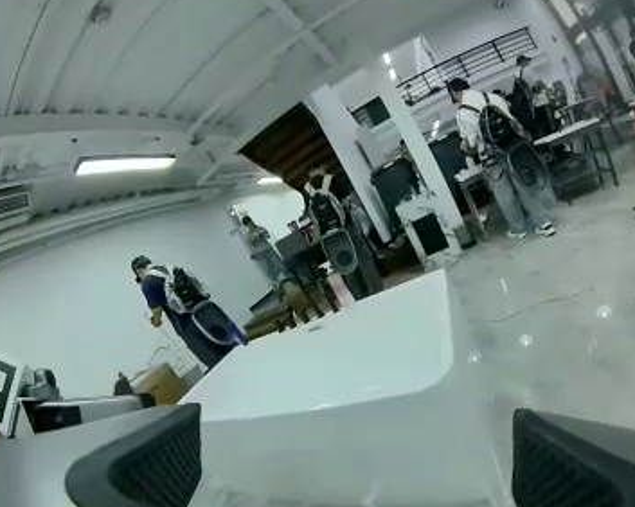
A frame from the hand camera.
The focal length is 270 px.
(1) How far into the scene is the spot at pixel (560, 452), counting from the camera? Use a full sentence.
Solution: From the lens, the spot at pixel (560, 452) is about 3.9 cm away.
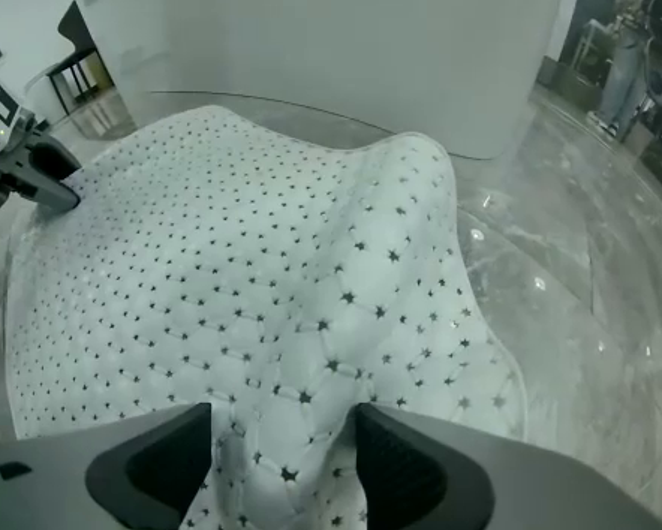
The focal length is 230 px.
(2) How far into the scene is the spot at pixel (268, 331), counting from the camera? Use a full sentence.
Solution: From the lens, the spot at pixel (268, 331) is about 11.7 cm away.
